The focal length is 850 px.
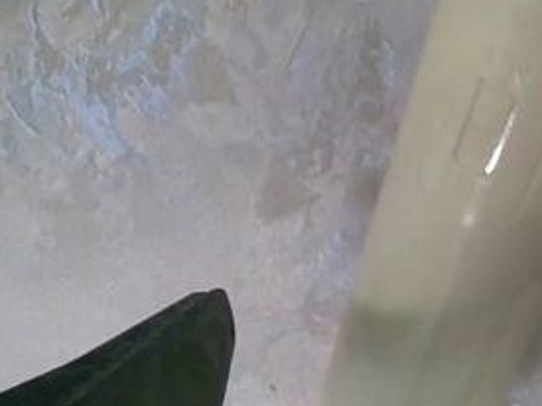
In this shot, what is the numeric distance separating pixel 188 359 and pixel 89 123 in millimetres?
99

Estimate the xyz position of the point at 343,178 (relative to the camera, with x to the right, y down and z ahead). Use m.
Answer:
(0.015, -0.005, 0.174)

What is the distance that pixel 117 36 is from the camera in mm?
197

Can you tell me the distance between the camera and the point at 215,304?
0.469 feet

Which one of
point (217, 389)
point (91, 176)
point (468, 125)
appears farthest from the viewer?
point (91, 176)

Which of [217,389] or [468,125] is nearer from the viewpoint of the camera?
[468,125]

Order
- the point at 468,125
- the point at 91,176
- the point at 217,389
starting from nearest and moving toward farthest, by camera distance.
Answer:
the point at 468,125 < the point at 217,389 < the point at 91,176

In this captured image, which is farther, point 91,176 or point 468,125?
point 91,176

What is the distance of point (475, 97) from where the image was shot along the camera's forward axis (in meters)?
0.11

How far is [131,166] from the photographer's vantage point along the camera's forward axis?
0.21m

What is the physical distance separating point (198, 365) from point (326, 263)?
0.06 metres

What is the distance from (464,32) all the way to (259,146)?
0.262 ft

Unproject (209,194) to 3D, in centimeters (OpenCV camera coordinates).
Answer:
(-1.3, -0.2, 19.8)

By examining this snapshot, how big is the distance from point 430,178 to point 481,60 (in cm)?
2.0

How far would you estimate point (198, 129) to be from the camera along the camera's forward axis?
0.19m

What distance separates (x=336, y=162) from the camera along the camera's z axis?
6.85 inches

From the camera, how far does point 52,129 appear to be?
0.22 meters

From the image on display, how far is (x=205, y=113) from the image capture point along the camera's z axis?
0.19m

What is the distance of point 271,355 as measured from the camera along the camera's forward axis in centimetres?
20.6

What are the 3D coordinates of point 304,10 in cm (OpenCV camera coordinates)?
(0.7, -3.7, 16.6)

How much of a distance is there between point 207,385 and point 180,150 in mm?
74

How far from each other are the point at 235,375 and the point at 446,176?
0.11 metres
